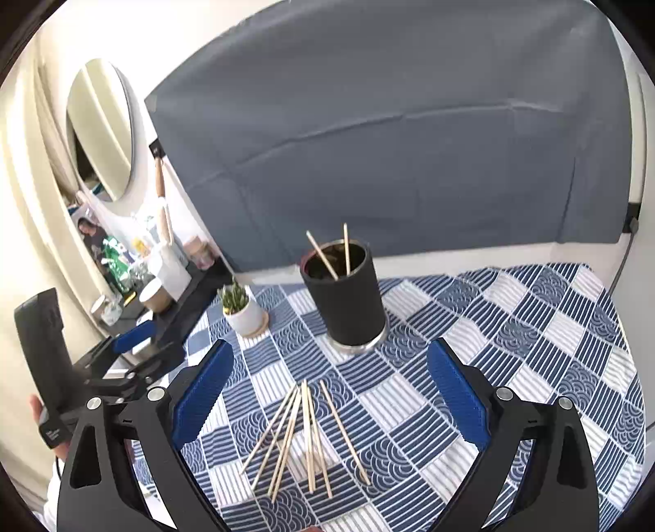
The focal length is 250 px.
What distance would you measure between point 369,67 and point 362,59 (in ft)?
0.07

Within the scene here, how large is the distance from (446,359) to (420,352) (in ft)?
1.03

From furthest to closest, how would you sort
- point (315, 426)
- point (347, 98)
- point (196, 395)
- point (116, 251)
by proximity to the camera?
point (116, 251) > point (347, 98) > point (315, 426) > point (196, 395)

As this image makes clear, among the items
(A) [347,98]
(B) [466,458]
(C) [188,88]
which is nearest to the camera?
(B) [466,458]

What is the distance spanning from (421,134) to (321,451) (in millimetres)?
533

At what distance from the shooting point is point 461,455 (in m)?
0.23

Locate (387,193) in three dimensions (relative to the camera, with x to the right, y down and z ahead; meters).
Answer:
(0.119, -0.156, 0.471)

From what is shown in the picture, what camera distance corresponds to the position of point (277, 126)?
0.43 metres

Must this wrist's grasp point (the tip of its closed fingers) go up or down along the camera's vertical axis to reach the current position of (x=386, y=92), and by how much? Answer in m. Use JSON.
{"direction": "up", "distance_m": 0.342}

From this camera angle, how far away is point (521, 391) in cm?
25.1

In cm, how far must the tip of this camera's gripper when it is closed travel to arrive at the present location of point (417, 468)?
26.6

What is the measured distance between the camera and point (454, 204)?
17.42 inches

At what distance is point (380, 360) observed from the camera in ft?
1.28

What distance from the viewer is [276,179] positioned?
1.687 ft

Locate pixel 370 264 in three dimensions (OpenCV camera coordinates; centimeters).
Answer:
(6.1, -1.1, 35.0)

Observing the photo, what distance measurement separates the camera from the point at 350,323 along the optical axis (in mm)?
379

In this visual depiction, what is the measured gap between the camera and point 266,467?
287 millimetres

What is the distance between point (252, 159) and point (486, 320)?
56.2cm

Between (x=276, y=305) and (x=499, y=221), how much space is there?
20.96 inches

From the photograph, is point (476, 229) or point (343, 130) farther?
point (476, 229)

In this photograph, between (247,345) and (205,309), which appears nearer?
(247,345)

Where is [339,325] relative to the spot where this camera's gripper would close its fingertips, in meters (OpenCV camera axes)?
(0.019, 0.047, 0.257)

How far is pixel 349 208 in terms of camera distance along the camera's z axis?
0.52m

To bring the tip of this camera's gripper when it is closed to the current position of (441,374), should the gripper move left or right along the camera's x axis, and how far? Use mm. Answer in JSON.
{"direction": "right", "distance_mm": 48}

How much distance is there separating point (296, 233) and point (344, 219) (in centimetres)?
12.8

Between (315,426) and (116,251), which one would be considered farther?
(116,251)

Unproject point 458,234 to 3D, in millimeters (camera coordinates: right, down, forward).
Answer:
(281, -81, 483)
